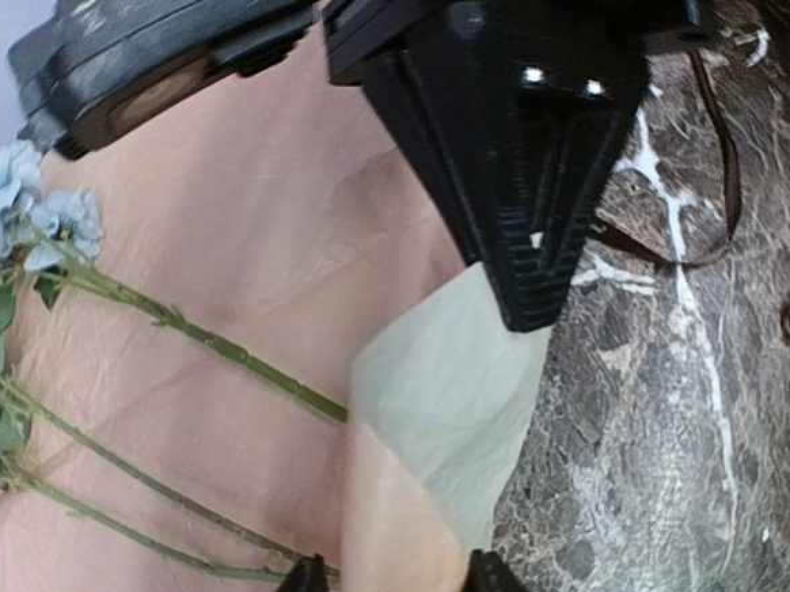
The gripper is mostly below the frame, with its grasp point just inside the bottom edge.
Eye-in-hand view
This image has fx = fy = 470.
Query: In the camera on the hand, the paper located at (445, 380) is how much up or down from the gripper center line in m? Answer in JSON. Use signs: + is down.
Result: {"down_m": -0.029}
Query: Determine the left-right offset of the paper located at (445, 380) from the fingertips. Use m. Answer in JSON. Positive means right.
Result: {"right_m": 0.012}
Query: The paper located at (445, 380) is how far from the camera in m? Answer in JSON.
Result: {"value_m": 0.113}
